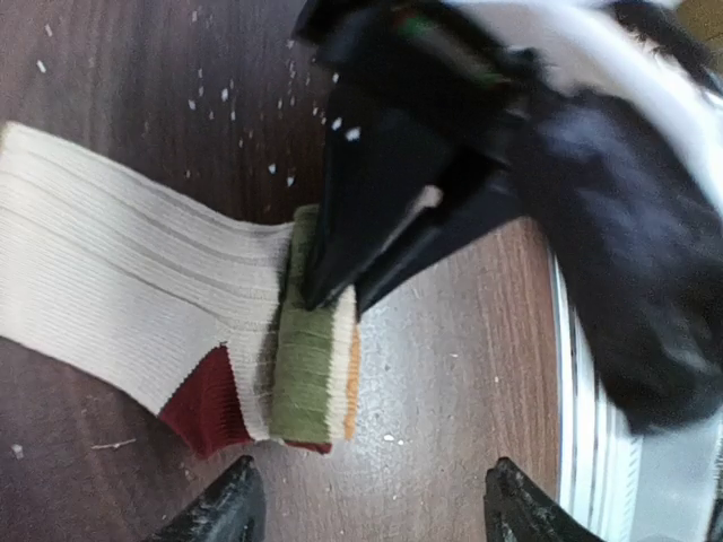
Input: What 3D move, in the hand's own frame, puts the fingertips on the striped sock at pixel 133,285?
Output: You'd move 0.09 m to the left, 0.04 m up and 0.05 m forward.
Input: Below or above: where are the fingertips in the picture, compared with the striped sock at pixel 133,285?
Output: The fingertips appear below the striped sock at pixel 133,285 in the picture.
